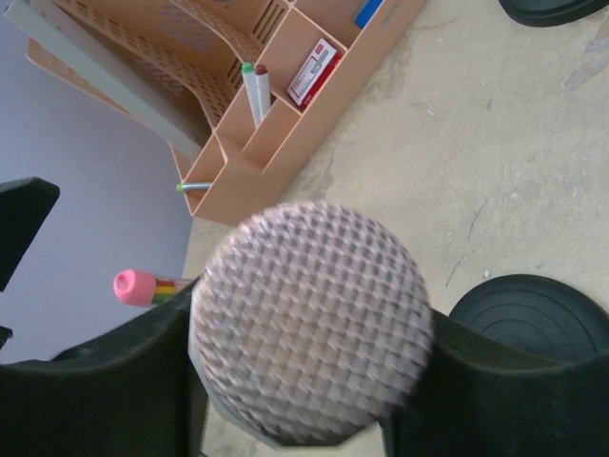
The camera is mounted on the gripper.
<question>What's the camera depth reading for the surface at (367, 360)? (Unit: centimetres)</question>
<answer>6.9</answer>
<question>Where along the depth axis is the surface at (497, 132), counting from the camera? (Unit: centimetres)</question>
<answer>32.3</answer>
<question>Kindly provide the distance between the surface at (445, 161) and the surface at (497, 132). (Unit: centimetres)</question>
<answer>4.5</answer>
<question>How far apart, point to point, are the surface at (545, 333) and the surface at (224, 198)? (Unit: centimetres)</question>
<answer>33.9</answer>
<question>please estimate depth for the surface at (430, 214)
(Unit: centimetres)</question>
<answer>34.9</answer>
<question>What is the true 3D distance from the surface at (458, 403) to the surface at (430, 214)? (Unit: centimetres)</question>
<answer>29.9</answer>
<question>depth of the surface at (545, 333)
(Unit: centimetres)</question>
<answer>25.4</answer>
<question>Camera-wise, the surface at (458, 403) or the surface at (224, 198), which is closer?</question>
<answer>surface at (458, 403)</answer>
